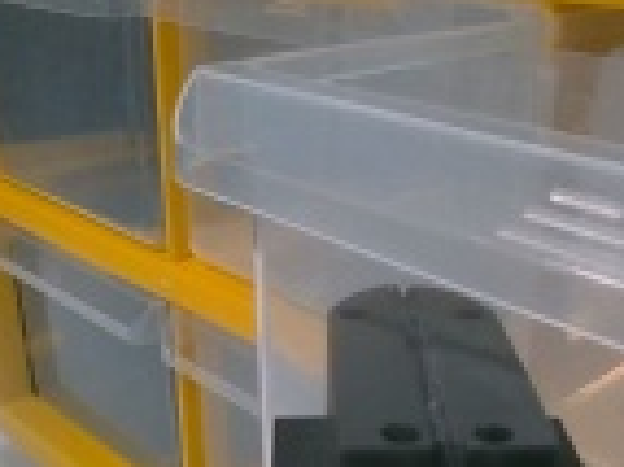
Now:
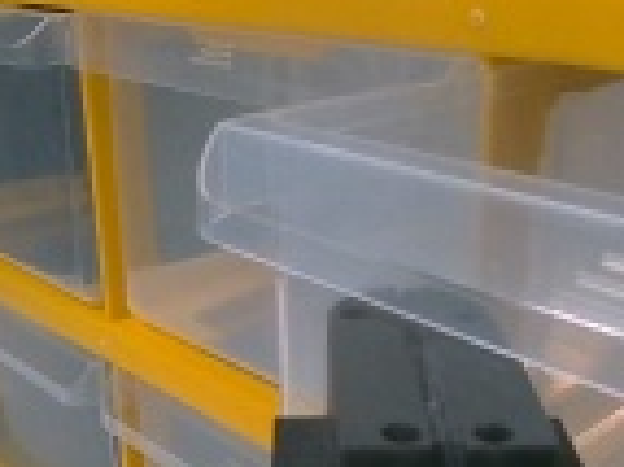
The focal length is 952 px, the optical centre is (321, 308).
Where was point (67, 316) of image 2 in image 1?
[129, 260]
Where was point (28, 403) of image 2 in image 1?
[83, 348]
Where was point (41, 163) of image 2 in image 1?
[109, 114]
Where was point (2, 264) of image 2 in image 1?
[64, 212]
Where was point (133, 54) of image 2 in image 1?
[207, 5]
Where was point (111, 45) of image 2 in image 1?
out of view
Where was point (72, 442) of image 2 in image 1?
[125, 385]
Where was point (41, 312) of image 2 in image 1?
[103, 256]
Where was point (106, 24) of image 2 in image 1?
out of view
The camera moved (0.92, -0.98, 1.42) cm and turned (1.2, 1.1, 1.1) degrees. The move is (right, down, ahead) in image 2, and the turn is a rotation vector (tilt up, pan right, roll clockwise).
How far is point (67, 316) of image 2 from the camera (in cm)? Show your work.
Same point in image 1: (129, 260)
Lens distortion: small
Corrected for the turn = (129, 260) rotated by (-1.2, -1.1, -1.1) degrees = (109, 284)
Disparity in x = 109 - 67 = 42 px
Pixels from centre = 109 - 321 = -212 px
Depth = (focal length × move right - pixels from centre × move ahead) / disparity = (952 × 0.92 - (-212) × 1.42) / 42 = (875.84 - (-301.04)) / 42 = 1176.88 / 42 = 28.0 cm
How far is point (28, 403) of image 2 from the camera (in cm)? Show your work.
Same point in image 1: (83, 348)
Lens distortion: small
Corrected for the turn = (83, 348) rotated by (-1.2, -1.1, -1.1) degrees = (64, 373)
Disparity in x = 64 - 28 = 36 px
Pixels from centre = 64 - 321 = -257 px
Depth = (focal length × move right - pixels from centre × move ahead) / disparity = (952 × 0.92 - (-257) × 1.42) / 36 = (875.84 - (-364.94)) / 36 = 1240.78 / 36 = 34.5 cm
